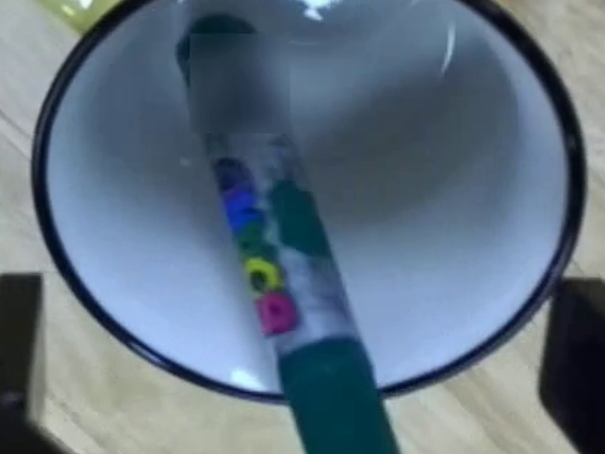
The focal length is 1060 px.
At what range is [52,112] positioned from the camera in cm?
17.9

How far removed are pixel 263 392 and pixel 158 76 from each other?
76 mm

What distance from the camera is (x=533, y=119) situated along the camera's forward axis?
18.9 cm

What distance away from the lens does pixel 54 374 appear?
1.092 ft

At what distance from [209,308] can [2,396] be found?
100 mm

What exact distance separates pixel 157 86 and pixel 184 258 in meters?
0.043

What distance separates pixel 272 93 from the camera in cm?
24.9

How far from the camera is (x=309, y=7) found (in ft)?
0.846

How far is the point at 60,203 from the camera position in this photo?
0.630ft

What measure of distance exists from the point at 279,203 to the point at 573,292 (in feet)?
0.214

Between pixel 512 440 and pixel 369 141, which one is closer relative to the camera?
pixel 369 141

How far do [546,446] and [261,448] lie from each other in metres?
0.085

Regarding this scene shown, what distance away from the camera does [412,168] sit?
0.250m

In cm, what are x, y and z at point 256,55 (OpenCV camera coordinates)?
(-1.1, -4.1, 25.6)

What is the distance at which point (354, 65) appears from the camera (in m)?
0.266

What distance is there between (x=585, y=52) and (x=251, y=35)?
78 millimetres

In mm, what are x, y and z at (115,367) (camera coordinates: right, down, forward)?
(-59, 44, 330)

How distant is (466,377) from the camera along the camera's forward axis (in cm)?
32.5

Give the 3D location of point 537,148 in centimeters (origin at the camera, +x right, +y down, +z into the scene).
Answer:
(3.9, -1.4, 19.2)

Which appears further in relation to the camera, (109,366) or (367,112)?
(109,366)
